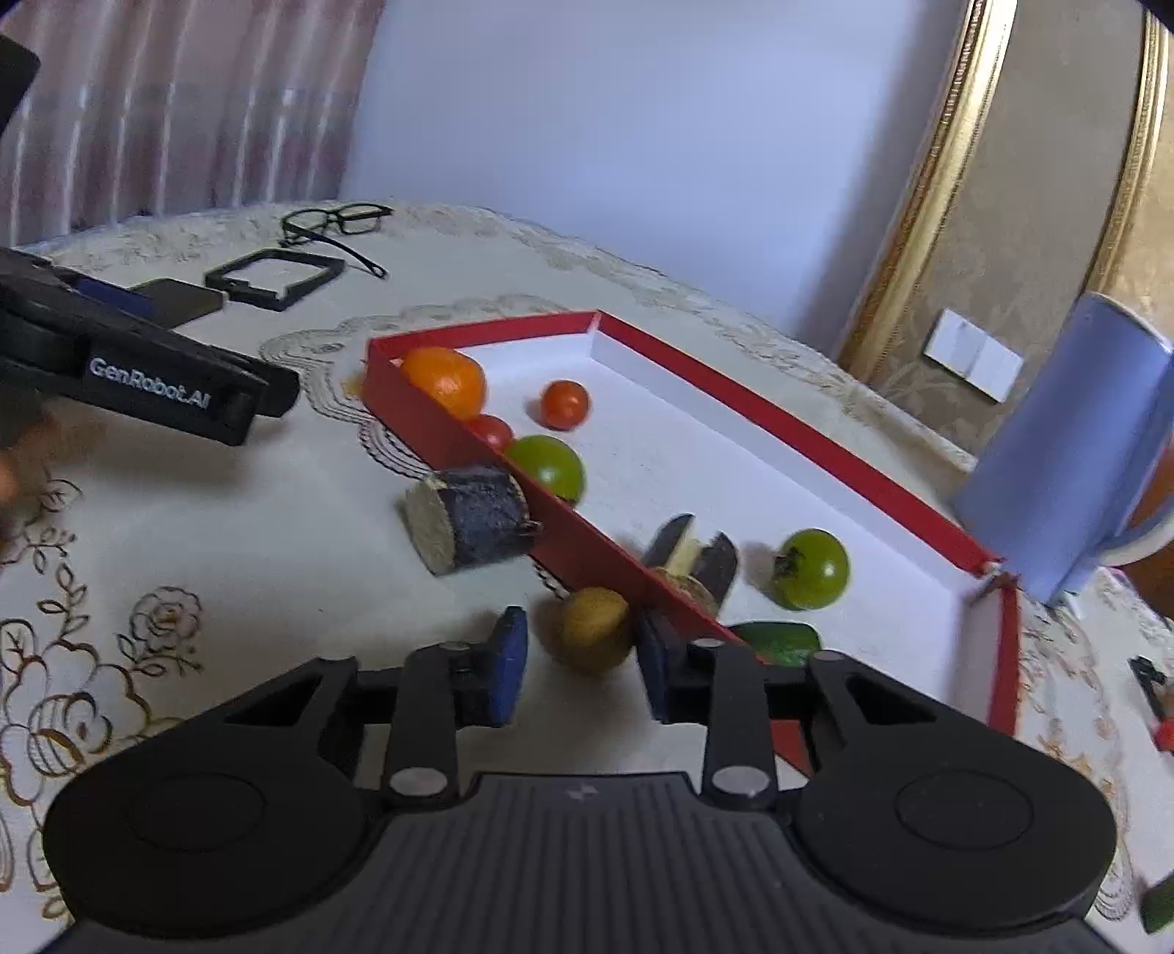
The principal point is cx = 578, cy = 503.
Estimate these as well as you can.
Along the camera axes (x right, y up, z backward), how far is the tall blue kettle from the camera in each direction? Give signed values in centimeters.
(35.1, -0.7, -29.7)
